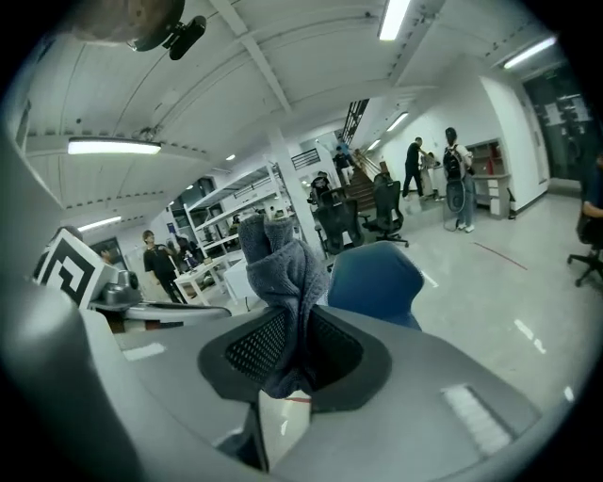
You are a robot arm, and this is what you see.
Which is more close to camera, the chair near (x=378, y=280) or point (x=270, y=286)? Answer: Point (x=270, y=286)
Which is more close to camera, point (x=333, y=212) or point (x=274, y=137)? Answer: Point (x=333, y=212)
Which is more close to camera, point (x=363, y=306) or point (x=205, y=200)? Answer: Point (x=363, y=306)
